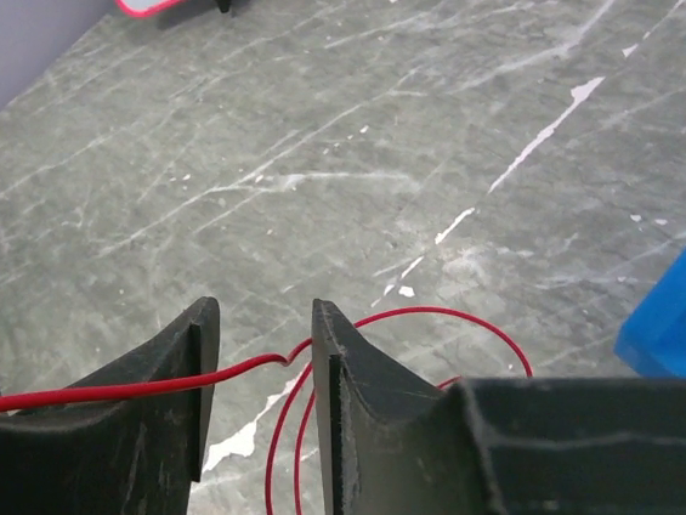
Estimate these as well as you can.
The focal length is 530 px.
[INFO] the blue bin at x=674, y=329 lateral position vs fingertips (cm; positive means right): 14.3
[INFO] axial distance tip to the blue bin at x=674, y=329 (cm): 1.5
